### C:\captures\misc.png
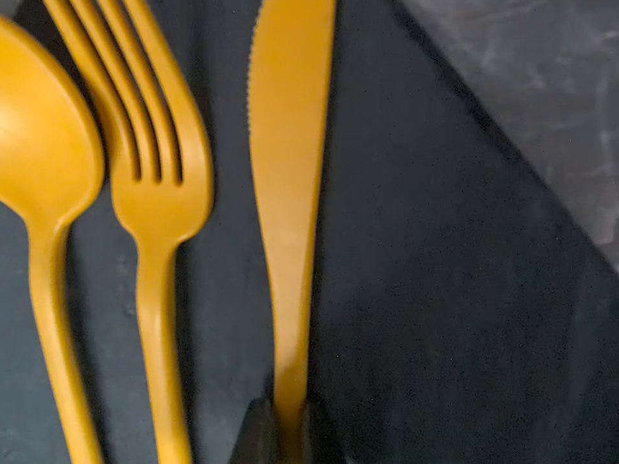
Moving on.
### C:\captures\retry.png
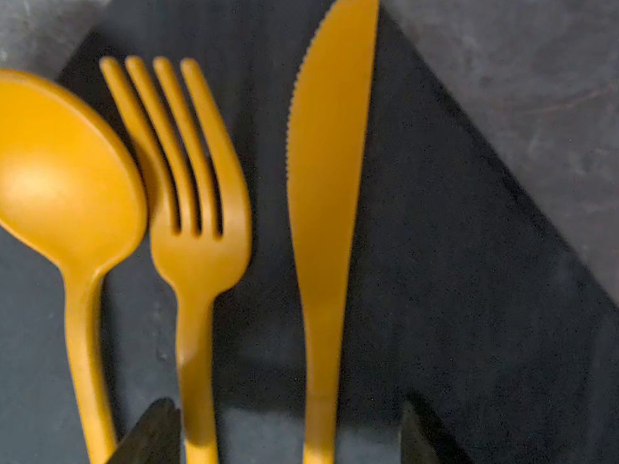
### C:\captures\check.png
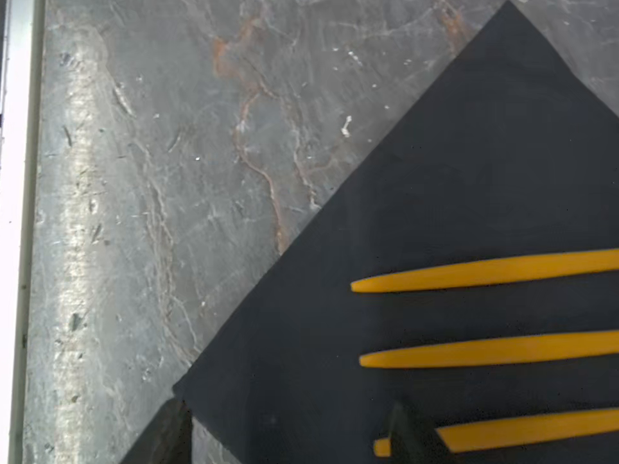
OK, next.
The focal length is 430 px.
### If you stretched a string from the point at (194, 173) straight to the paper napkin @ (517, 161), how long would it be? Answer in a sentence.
The distance of the point at (194, 173) from the paper napkin @ (517, 161) is about 13.1 cm.

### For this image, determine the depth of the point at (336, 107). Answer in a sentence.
The distance from the camera to the point at (336, 107) is 17.1 cm.

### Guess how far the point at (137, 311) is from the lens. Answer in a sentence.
The point at (137, 311) is at a depth of 15.3 cm.

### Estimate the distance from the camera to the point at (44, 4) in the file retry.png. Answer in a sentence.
The camera's distance to the point at (44, 4) in the file retry.png comes out to 8.4 cm.

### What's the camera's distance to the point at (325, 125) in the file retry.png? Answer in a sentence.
The z-distance from the camera to the point at (325, 125) in the file retry.png is 7.8 cm.

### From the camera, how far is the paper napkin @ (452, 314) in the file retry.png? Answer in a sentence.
The depth of the paper napkin @ (452, 314) in the file retry.png is 9.0 cm.

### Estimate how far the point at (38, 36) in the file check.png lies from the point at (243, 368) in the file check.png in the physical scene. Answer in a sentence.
The distance of the point at (243, 368) in the file check.png from the point at (38, 36) in the file check.png is about 13.9 cm.

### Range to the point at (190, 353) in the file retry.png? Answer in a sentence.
The point at (190, 353) in the file retry.png is at a depth of 9.9 cm.

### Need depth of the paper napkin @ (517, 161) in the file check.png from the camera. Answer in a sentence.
Seen from the camera, the paper napkin @ (517, 161) in the file check.png lies at a depth of 18.2 cm.

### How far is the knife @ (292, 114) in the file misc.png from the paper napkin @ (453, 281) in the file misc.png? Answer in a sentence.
Measured point to point, the knife @ (292, 114) in the file misc.png and the paper napkin @ (453, 281) in the file misc.png are 4.1 cm apart.

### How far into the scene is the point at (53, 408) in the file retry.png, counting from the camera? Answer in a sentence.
The z-distance from the camera to the point at (53, 408) in the file retry.png is 12.1 cm.

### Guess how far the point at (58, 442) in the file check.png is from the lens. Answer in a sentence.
The camera's distance to the point at (58, 442) in the file check.png comes out to 14.6 cm.

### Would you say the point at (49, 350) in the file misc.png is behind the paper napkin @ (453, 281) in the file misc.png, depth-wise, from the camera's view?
Yes.

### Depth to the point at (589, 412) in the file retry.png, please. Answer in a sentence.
The point at (589, 412) in the file retry.png has a depth from the camera of 9.2 cm.

